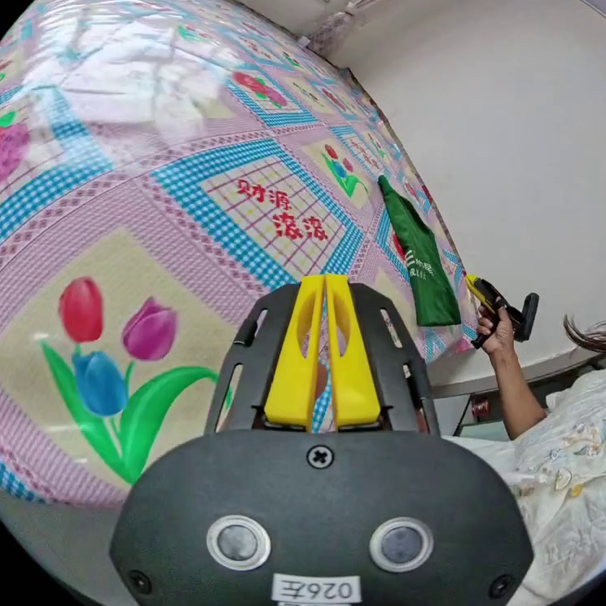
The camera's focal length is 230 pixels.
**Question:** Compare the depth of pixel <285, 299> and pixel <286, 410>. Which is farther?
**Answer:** Pixel <285, 299>.

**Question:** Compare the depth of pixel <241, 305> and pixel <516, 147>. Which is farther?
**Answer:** Pixel <516, 147>.

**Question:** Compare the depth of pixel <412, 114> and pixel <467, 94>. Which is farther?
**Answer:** Pixel <412, 114>.

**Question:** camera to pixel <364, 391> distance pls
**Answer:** 6.9cm.

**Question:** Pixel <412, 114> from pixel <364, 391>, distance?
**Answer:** 116.9cm.

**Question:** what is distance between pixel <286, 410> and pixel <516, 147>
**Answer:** 102.4cm.

